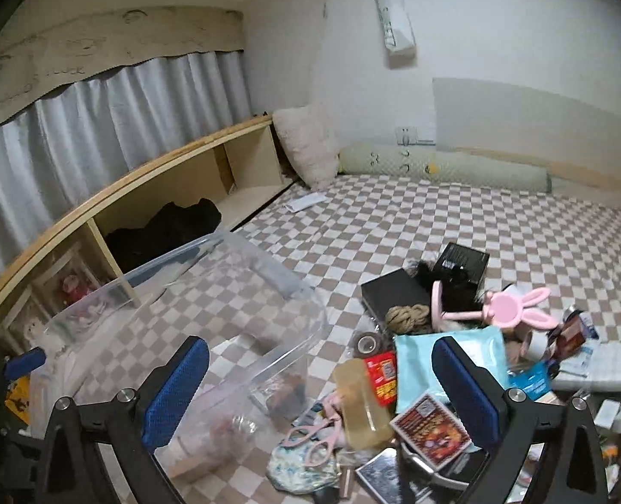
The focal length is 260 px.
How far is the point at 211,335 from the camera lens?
446 mm

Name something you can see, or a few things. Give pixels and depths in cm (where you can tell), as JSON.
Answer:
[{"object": "pink bunny mirror", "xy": [517, 306]}, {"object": "card box", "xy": [431, 430], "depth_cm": 20.9}, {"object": "amber bar", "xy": [360, 400], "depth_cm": 26.2}]

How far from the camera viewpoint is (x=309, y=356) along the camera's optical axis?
1.358ft

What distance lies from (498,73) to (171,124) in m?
1.211

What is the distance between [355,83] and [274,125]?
40.0cm

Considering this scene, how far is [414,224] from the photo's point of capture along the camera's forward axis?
0.676 m

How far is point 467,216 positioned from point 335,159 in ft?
1.789

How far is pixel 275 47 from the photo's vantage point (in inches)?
36.42

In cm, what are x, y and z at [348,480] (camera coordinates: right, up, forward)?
(4.1, -26.0, 21.6)

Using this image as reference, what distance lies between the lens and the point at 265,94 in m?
1.090

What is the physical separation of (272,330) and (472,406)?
0.385 meters

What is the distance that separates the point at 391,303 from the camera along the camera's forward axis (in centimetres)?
42.3

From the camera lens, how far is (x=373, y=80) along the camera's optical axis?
873 mm

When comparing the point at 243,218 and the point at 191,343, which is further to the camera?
the point at 243,218

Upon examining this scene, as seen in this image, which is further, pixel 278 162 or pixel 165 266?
pixel 278 162

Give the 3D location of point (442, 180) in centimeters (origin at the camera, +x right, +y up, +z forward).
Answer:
(47.4, 26.6, 85.1)

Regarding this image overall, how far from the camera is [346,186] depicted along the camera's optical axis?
3.047ft
